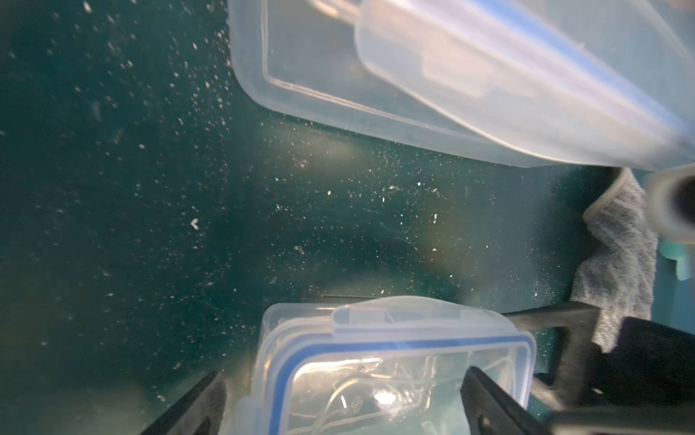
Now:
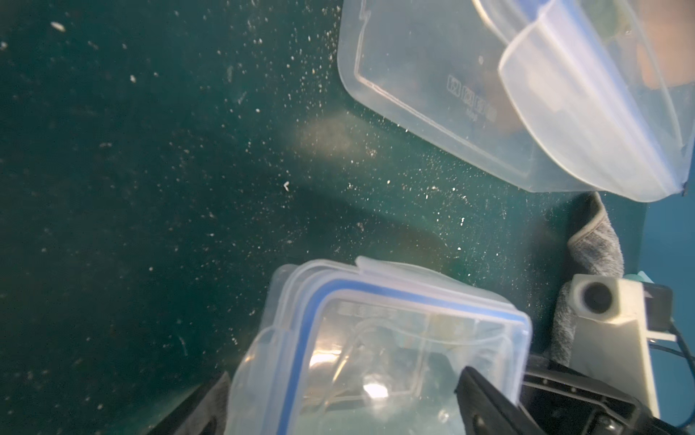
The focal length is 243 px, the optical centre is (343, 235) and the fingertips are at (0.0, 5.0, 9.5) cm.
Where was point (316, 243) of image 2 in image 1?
[244, 279]
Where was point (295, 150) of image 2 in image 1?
[199, 181]
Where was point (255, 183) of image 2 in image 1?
[154, 229]
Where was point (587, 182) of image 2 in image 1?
[572, 162]
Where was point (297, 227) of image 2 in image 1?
[217, 266]
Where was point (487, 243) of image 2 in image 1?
[472, 237]
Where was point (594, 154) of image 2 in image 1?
[561, 134]
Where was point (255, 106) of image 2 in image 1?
[137, 142]
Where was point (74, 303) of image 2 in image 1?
out of view
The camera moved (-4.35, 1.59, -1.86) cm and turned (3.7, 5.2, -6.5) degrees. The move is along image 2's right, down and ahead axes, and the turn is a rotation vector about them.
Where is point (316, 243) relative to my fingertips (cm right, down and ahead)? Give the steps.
Same point in image 1: (244, 279)
Lens distortion: small
With the camera's turn undone = (244, 279) rotated by (-3.7, -5.2, 6.5) degrees = (210, 284)
Disparity in x = 210 − 316 = -106 px
Pixels from centre = 210 − 343 = -133 px
Depth = (focal length × move right − pixels from centre × move ahead) / disparity = (243 × (-4.35) − (-133) × (-1.86)) / (-106) = (-1057.05 − 247.38) / (-106) = -1304.43 / (-106) = 12.3 cm
Right of the camera = (x − centre x) × depth / focal length = (316 − 343) × 12.3 / 243 = -1.4 cm
Down from the camera = (y − centre y) × depth / focal length = (243 − 235) × 12.3 / 243 = 0.4 cm
Offset = (right, down, depth) − fingertips = (-1.4, 0.4, 12.3) − (0.0, 5.0, 9.5) = (-1.4, -4.6, 2.8) cm
Between the fingers? no
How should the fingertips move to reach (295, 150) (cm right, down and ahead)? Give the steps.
Same point in image 1: (199, 181)
Lens distortion: small
With the camera's turn undone = (199, 181) rotated by (-3.7, -5.2, 6.5) degrees = (177, 177)
Disparity in x = 177 − 295 = -118 px
Pixels from centre = 177 − 343 = -166 px
Depth = (focal length × move right − pixels from centre × move ahead) / disparity = (243 × (-4.35) − (-166) × (-1.86)) / (-118) = (-1057.05 − 308.76) / (-118) = -1365.81 / (-118) = 11.6 cm
Right of the camera ≈ -2.3 cm
Down from the camera ≈ -3.8 cm
Offset = (right, down, depth) − fingertips = (-2.3, -3.8, 11.6) − (0.0, 5.0, 9.5) = (-2.3, -8.8, 2.1) cm
Between the fingers? no
